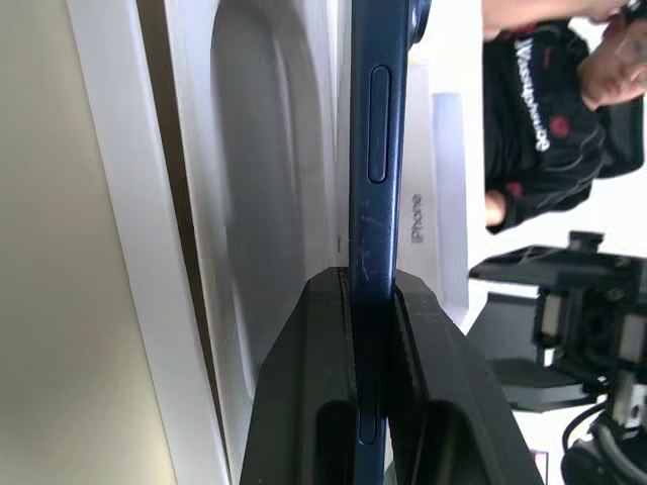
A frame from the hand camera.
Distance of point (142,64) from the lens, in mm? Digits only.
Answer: 70
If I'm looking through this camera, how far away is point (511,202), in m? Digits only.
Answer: 0.941
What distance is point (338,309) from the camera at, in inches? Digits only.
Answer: 2.9
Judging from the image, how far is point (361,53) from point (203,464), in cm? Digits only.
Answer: 10.5
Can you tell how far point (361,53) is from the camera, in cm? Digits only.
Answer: 6.8
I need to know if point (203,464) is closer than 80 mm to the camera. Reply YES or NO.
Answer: NO
